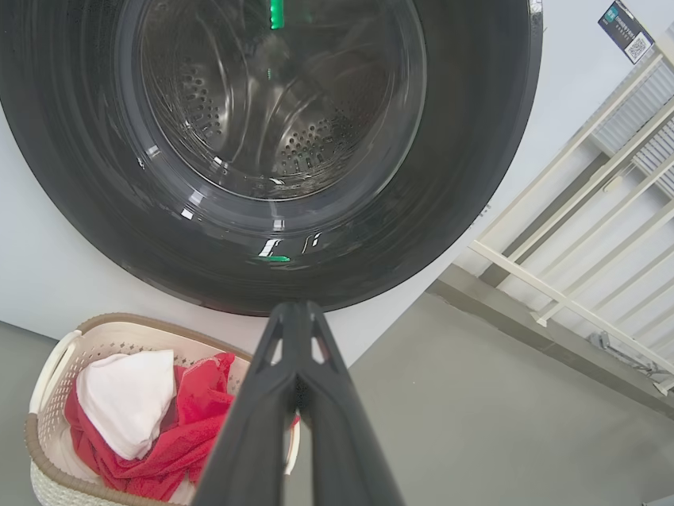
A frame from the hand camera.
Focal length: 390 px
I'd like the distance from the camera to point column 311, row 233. 46.8 centimeters
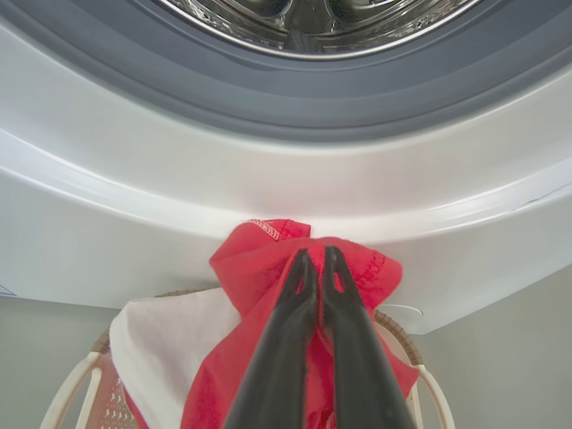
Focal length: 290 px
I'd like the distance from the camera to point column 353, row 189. 20.3 centimeters
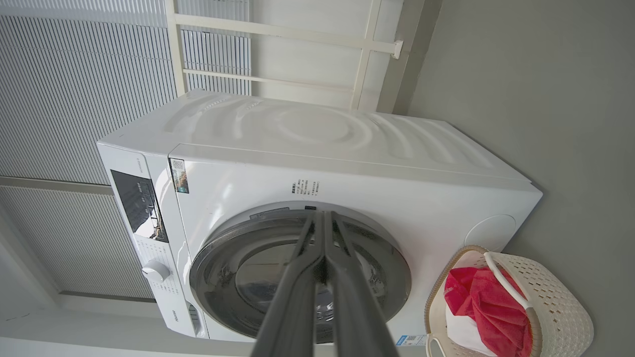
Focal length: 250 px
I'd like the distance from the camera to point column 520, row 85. 55.8 centimeters
